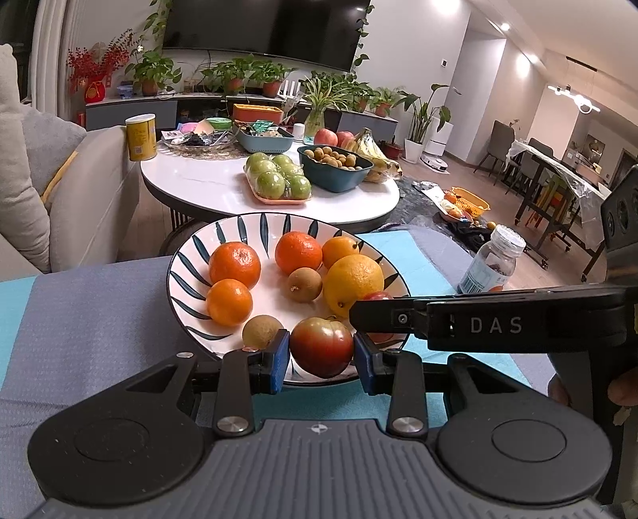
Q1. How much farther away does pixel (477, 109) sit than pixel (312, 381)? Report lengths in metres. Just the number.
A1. 3.3

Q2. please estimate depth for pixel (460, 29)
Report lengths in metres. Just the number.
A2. 2.4

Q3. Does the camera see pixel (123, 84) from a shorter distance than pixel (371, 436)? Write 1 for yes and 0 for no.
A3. 0

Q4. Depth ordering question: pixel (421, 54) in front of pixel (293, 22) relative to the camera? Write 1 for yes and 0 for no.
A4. 0

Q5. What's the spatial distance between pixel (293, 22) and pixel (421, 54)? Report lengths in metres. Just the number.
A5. 1.5

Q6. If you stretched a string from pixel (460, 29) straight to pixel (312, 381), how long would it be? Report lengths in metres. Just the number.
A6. 4.1

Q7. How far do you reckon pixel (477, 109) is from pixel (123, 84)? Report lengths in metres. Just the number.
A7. 4.3

